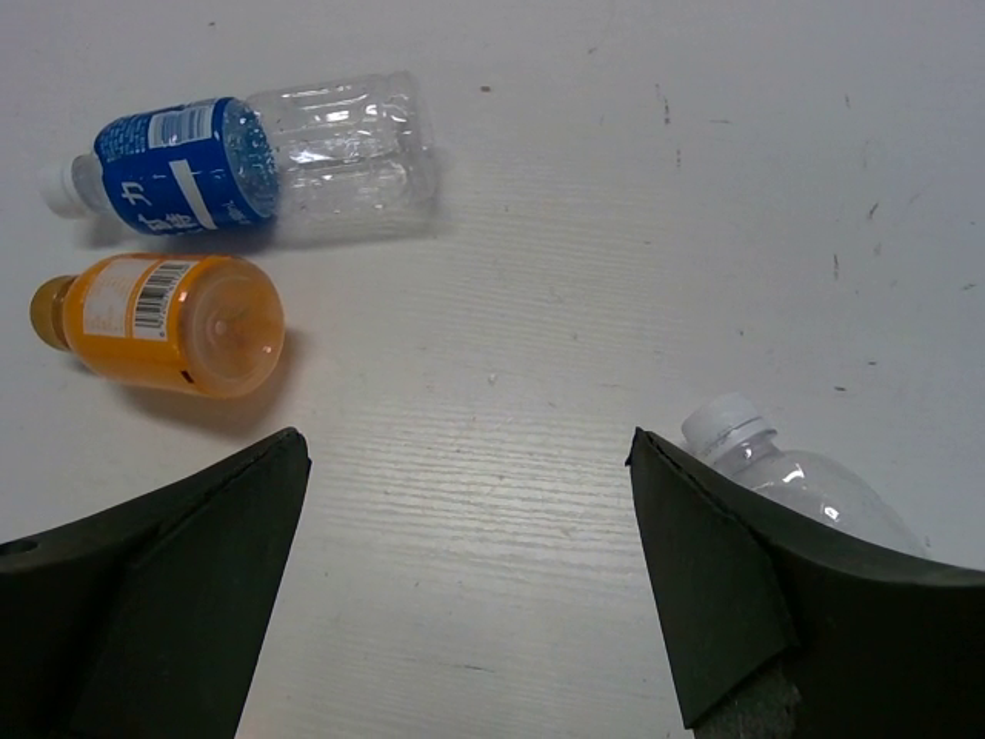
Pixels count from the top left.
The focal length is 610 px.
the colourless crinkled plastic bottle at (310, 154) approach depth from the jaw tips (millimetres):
233
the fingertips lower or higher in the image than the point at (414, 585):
higher
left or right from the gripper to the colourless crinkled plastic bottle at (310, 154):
left
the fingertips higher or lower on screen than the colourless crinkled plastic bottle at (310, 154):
lower
